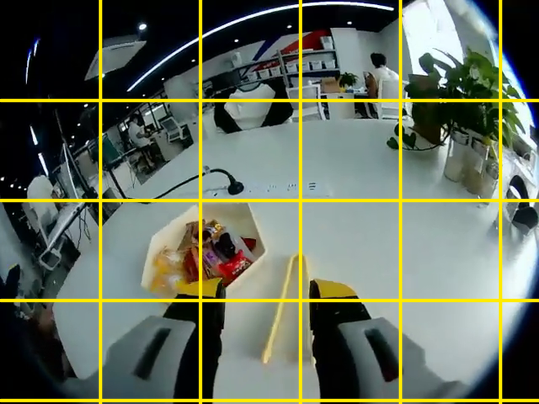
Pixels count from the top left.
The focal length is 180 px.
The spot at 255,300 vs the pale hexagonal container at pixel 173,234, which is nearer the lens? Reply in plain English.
Checking the spot at 255,300 against the pale hexagonal container at pixel 173,234, the one with less depth is the spot at 255,300.
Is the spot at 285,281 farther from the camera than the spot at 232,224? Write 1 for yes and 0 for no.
0
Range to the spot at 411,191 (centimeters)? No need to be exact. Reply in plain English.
In camera coordinates, the spot at 411,191 has a depth of 26 cm.
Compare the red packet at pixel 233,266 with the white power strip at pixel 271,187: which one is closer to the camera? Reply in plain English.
Depth-wise, of the red packet at pixel 233,266 and the white power strip at pixel 271,187, the nearer is the red packet.
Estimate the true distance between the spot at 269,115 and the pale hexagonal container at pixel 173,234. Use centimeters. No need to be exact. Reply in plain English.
The spot at 269,115 and the pale hexagonal container at pixel 173,234 sit about 82 cm from each other.
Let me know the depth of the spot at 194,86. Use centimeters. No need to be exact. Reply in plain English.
The distance from the camera to the spot at 194,86 is 441 cm.
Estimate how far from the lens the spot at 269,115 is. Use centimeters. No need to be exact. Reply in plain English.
Measured from the camera, the spot at 269,115 is 89 cm away.
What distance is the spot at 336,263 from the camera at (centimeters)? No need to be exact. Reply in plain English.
The spot at 336,263 has a depth from the camera of 20 cm.
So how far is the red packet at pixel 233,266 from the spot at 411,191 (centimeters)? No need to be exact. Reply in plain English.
The actual distance between the red packet at pixel 233,266 and the spot at 411,191 is close to 34 cm.
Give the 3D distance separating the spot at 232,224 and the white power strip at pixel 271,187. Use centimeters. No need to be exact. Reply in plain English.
Straight-line distance, the spot at 232,224 to the white power strip at pixel 271,187: 13 cm.
